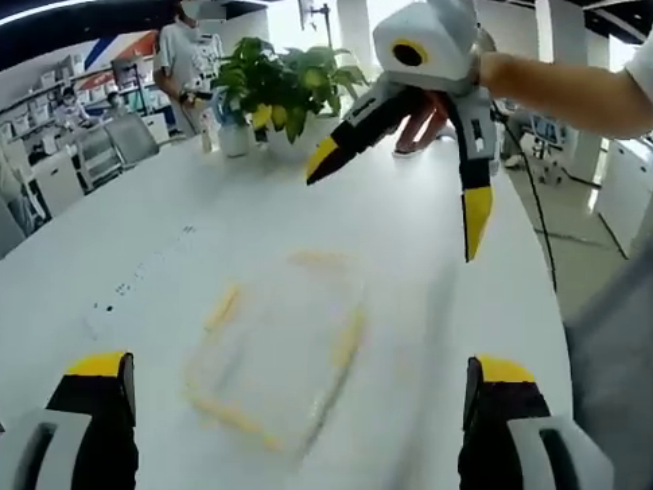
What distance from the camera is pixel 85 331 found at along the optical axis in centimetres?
28.0

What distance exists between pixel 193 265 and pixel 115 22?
535.7cm

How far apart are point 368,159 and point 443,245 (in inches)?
15.07

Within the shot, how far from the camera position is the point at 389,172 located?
62.8 centimetres

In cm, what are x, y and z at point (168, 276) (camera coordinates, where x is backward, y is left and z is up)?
(-37.7, 23.3, -5.0)

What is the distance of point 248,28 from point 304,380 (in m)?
6.031

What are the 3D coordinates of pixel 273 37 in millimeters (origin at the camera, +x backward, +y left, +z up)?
(-4193, 905, 3840)

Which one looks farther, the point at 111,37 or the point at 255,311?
the point at 111,37

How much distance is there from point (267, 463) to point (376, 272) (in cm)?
26.3

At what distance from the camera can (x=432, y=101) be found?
0.225 m

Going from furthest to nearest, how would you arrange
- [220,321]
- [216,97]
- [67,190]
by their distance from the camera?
[67,190], [216,97], [220,321]

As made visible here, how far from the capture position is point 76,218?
1.879 ft

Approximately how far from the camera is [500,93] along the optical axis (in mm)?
204

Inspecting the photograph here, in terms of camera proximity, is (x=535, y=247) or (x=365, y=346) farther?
(x=535, y=247)

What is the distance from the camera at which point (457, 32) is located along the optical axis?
0.466ft

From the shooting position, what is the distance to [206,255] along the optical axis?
1.371 ft

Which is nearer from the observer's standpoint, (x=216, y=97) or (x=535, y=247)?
(x=535, y=247)

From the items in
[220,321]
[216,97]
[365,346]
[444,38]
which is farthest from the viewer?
[216,97]

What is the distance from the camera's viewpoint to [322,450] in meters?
0.194

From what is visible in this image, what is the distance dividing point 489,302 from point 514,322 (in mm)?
45

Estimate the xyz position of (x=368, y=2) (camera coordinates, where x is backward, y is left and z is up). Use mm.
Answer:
(-3459, -811, 4037)

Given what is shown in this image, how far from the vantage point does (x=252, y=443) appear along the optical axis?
198 mm

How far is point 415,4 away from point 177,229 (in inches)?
20.11
